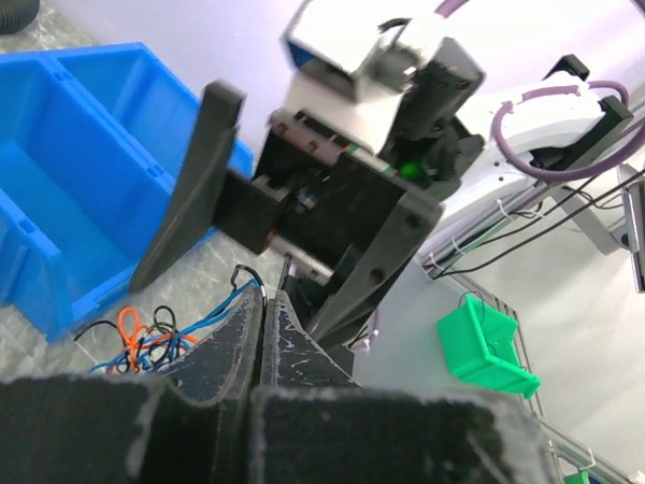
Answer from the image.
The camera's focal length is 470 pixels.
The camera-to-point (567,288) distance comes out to 118.2 cm.
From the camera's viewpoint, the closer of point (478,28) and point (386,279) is point (386,279).
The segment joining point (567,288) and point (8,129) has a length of 120.0 cm.
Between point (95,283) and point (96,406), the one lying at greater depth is point (95,283).
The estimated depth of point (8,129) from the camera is 47.1 cm.
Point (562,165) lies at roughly 51.8 cm from the camera.
